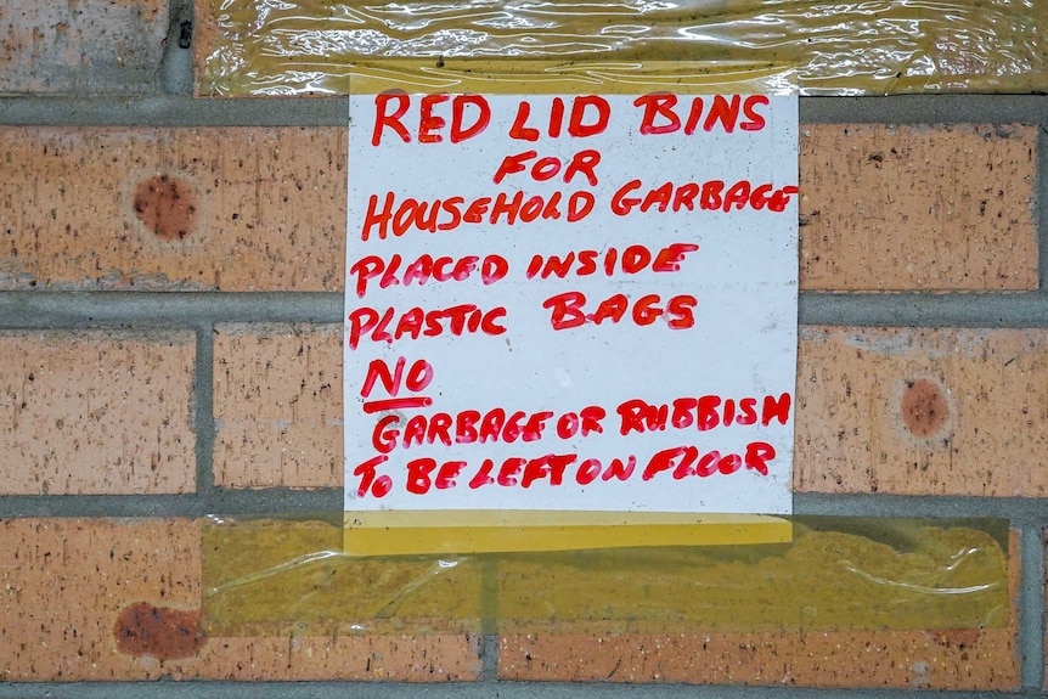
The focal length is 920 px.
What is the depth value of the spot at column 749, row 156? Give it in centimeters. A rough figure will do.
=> 41 cm
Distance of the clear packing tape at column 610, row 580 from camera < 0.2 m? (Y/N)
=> N
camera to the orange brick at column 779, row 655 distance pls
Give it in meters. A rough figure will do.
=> 0.41 m
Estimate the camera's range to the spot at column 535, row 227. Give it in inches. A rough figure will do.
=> 16 in
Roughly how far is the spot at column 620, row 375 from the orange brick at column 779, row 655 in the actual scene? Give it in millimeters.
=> 144 mm
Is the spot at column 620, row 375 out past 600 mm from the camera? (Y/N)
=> N
